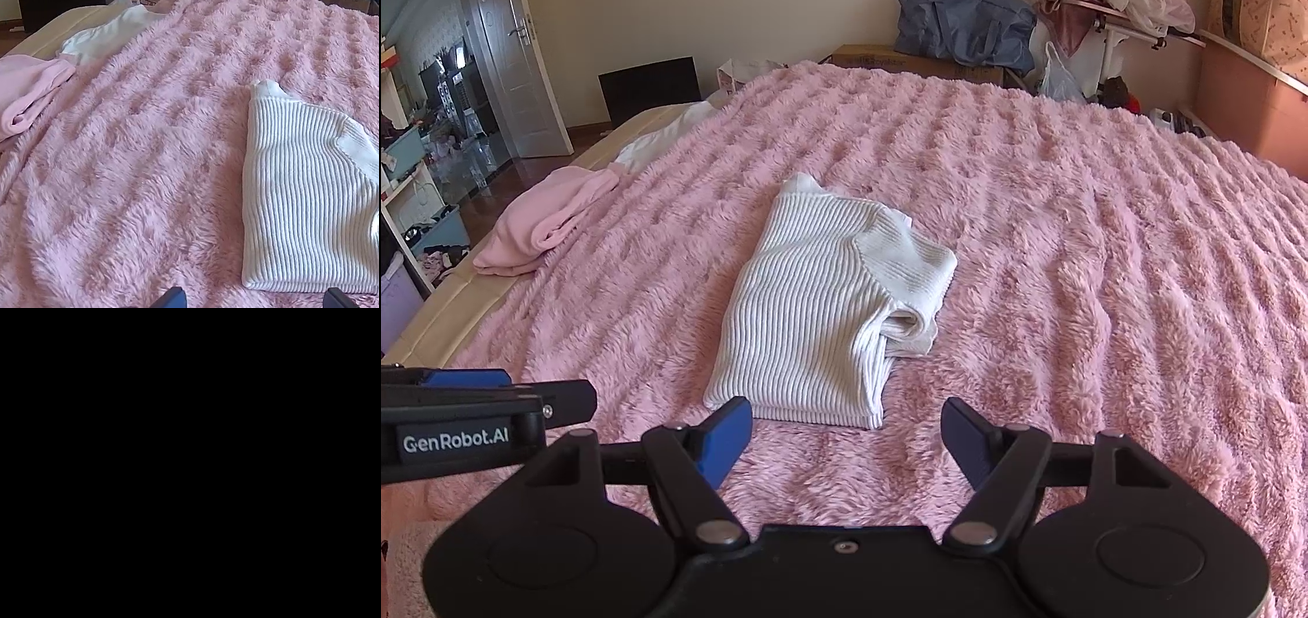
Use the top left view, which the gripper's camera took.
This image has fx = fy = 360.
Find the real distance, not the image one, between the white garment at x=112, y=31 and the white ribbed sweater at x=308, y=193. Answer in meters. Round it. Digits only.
0.70
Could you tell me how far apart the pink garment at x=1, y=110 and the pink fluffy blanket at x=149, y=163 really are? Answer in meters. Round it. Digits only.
0.31
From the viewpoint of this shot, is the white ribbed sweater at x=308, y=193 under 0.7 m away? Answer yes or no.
yes
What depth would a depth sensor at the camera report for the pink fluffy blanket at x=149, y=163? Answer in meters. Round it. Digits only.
0.46
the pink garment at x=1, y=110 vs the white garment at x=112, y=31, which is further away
white garment
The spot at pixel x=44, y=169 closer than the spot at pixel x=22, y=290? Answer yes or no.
no
